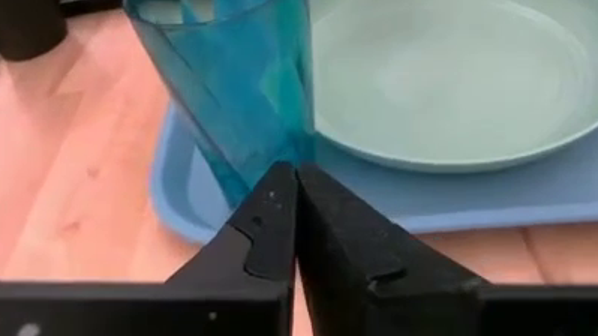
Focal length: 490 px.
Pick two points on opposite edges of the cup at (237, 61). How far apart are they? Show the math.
Physical size ≈ 7.8 cm
Edges: (171, 98), (310, 23)
Size in pixels = √((310 - 171)² + (98 - 23)²) = 158 px
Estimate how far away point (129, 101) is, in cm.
44.7
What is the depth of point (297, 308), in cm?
26.6
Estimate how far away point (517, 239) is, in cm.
26.8
